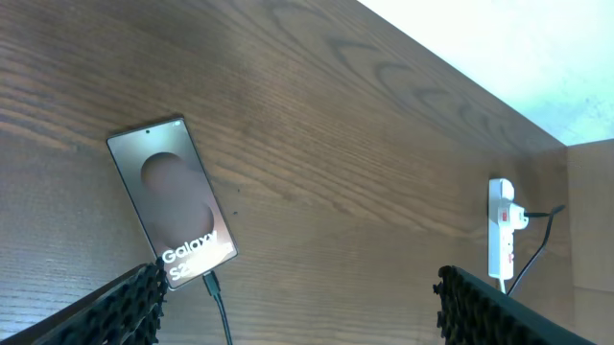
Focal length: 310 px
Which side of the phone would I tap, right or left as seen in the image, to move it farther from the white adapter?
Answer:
Right.
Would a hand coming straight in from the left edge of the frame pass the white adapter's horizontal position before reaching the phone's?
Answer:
No.
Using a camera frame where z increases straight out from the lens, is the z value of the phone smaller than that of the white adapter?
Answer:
Yes.
